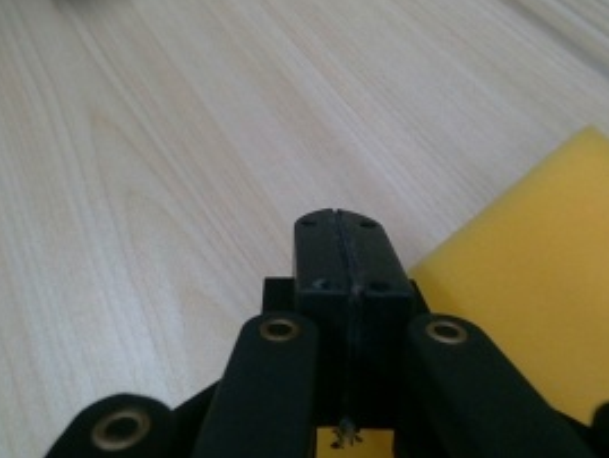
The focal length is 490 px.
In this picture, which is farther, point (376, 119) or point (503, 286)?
point (376, 119)

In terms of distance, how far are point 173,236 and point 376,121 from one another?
78mm

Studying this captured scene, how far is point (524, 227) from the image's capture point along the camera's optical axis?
144 millimetres

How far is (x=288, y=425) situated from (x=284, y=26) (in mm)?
169

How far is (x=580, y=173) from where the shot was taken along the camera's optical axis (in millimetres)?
148

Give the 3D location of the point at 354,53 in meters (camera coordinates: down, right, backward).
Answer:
(-0.064, 0.018, -0.179)

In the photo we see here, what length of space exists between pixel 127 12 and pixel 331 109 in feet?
0.356

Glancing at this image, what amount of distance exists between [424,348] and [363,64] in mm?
130

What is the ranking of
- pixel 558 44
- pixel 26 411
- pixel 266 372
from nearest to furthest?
pixel 266 372, pixel 26 411, pixel 558 44

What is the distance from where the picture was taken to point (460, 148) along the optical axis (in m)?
0.157

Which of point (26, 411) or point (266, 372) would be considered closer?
point (266, 372)

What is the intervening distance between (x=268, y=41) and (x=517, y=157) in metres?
0.101

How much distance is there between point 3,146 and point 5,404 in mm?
100

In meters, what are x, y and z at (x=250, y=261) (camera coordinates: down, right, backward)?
(0.010, -0.017, -0.152)

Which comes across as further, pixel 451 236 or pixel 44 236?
pixel 44 236

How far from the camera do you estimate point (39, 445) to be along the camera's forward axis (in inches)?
5.50

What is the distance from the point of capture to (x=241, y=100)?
0.585ft

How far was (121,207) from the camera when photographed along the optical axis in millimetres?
168

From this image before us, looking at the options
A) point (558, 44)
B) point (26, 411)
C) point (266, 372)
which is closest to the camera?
point (266, 372)

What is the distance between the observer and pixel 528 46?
0.550 feet

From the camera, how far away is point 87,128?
0.185 m

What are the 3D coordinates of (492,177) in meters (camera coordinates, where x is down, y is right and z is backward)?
(-0.016, 0.057, -0.151)

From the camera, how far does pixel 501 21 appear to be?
0.570ft
